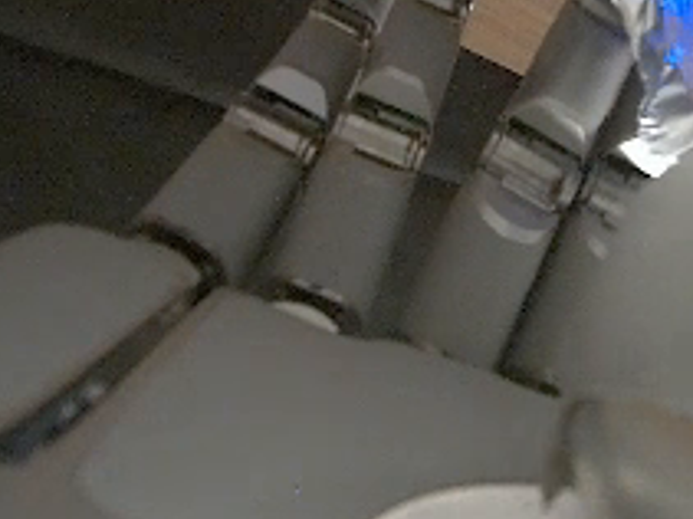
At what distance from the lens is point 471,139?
0.410 meters

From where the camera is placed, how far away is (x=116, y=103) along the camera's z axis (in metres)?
0.370

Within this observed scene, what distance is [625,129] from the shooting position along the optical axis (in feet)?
0.392

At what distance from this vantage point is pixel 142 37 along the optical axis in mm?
369

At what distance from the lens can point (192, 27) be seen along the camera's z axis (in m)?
0.374
